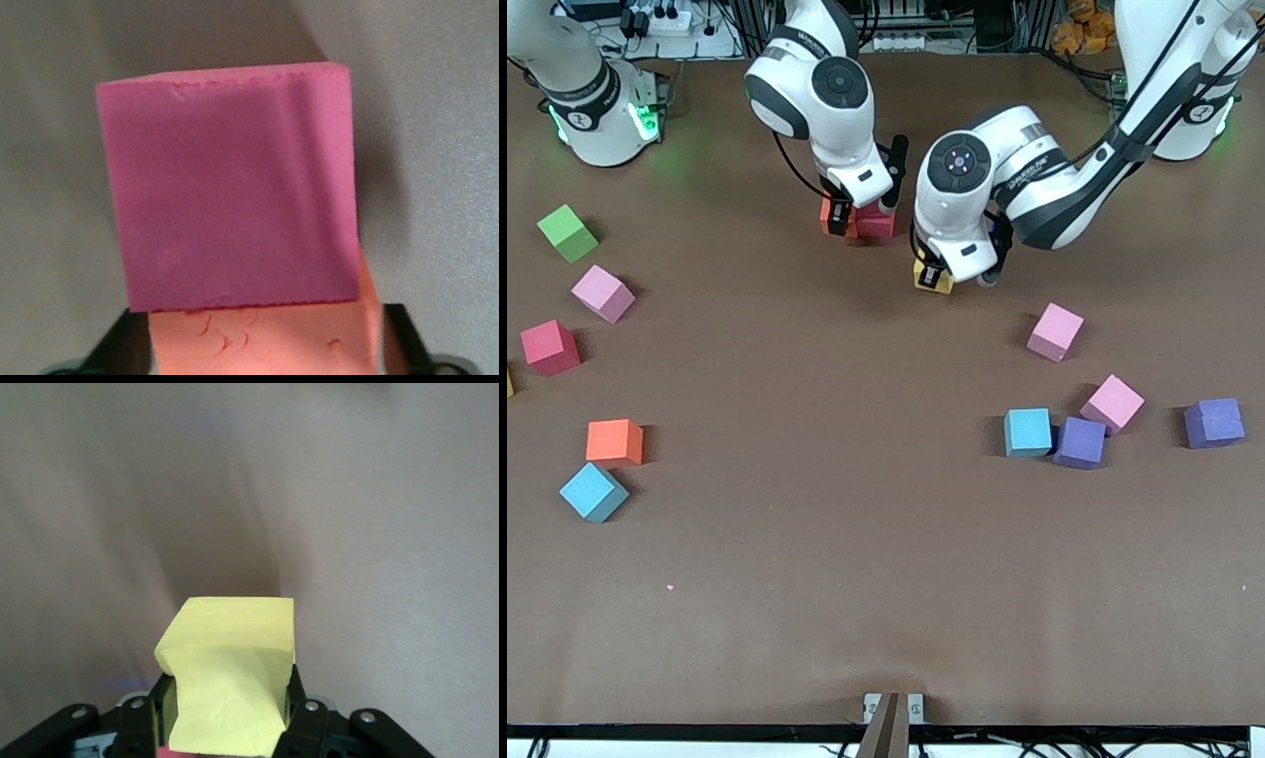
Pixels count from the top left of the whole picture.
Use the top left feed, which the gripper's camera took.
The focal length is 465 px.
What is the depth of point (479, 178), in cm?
16.7
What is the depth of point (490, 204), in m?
0.169
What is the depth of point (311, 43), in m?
0.162
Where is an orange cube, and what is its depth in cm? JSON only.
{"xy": [264, 366], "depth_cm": 12.3}
